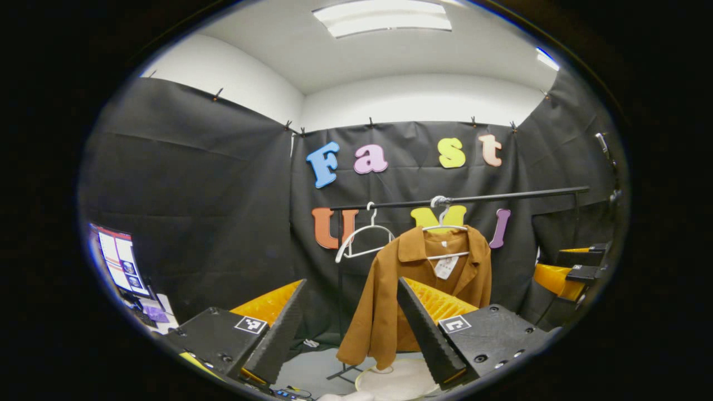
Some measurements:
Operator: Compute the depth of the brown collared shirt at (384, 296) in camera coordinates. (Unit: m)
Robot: The z-distance from the camera to the brown collared shirt at (384, 296) is 0.385 m.
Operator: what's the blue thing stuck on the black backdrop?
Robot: it's a big letter f.
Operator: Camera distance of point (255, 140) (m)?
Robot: Point (255, 140) lies at roughly 0.873 m from the camera.
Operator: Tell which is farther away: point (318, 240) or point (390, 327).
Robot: Of the pair point (318, 240) and point (390, 327), the one farther out is point (318, 240).
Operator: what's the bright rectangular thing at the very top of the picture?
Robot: it's a ceiling light.
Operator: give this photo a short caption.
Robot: robot gripper facing a clothes rack
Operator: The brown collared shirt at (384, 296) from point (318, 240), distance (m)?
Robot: The vector from the brown collared shirt at (384, 296) to point (318, 240) has a length of 0.760 m.
